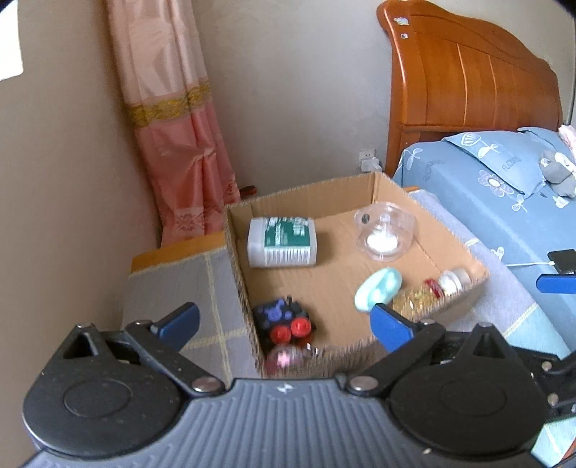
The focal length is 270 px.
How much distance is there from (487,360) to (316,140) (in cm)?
108.5

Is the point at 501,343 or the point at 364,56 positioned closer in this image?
the point at 501,343

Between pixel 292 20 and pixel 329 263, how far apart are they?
0.89 metres

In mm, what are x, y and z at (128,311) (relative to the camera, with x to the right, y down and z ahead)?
(-215, 95, 315)

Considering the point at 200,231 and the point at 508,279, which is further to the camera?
the point at 200,231

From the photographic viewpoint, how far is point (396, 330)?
0.10m

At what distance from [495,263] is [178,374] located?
442 mm

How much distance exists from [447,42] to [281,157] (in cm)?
90.1

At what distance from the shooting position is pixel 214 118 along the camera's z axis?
0.70m

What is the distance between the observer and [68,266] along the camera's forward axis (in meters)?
0.27

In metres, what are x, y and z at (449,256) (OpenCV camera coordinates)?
(0.200, 0.017, 0.282)

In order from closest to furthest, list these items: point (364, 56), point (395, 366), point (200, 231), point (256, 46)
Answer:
1. point (395, 366)
2. point (200, 231)
3. point (256, 46)
4. point (364, 56)

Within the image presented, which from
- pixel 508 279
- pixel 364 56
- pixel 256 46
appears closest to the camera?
pixel 508 279

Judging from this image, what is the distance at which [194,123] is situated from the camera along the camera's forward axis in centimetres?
59.0

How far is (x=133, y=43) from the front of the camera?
15.37 inches

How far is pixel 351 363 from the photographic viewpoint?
0.21 metres

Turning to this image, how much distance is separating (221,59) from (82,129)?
606 millimetres

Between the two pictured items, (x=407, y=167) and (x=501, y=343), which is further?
(x=407, y=167)

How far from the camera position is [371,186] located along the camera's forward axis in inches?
16.25

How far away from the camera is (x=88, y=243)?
34.0 centimetres

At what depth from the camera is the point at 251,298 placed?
30.4 cm

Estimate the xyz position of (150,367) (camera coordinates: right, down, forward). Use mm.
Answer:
(-42, 39, 70)

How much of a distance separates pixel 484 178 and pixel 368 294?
31.36 inches
